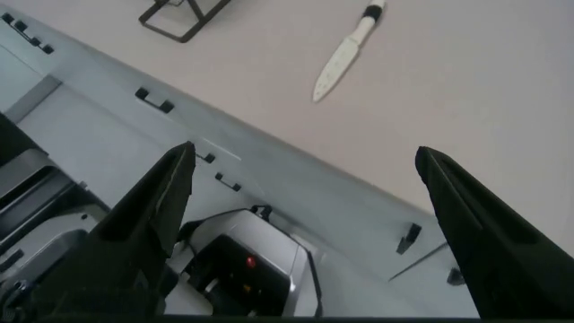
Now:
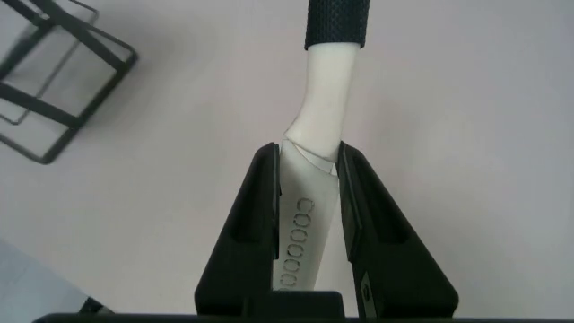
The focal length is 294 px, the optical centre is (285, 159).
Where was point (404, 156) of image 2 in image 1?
[429, 23]
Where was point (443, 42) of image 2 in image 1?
out of view
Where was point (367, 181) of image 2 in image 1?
on the gripper
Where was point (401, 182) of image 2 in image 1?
[426, 38]
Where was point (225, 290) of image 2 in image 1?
on the gripper
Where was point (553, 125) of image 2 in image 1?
out of view
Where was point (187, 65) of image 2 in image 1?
out of view
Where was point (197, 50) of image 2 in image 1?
out of view
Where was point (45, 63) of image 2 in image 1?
out of view
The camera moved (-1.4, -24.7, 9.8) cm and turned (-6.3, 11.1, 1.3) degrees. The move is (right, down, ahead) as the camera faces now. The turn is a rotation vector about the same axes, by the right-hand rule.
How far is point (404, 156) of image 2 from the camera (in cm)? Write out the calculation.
Same point in image 1: (429, 23)
Lens distortion: small
Corrected for the turn = (429, 23) rotated by (6.3, -11.1, -1.3) degrees = (366, -9)
Parallax in y = -9 - 156 = -165 px
Pixels from centre = -9 - 159 = -168 px
Depth = (focal length · move down - pixels from centre · move ahead) / parallax = (294 · (-24.7) - (-168) · 9.8) / (-165) = (-7261.8 - (-1646.4)) / (-165) = -5615.4 / (-165) = 34.0 cm
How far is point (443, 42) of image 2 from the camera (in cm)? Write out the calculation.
Same point in image 1: out of view, so can't triangulate
Depth ≈ 39.0 cm
